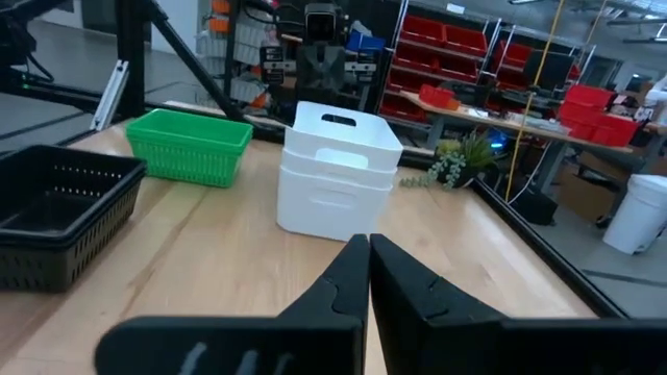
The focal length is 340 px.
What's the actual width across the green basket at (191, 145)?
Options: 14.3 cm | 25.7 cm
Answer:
14.3 cm
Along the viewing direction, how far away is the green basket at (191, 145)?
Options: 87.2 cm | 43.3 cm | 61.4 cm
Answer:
43.3 cm
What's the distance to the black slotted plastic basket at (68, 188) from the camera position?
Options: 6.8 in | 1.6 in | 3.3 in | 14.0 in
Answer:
14.0 in
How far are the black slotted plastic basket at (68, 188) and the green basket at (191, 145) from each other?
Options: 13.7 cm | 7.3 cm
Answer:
13.7 cm
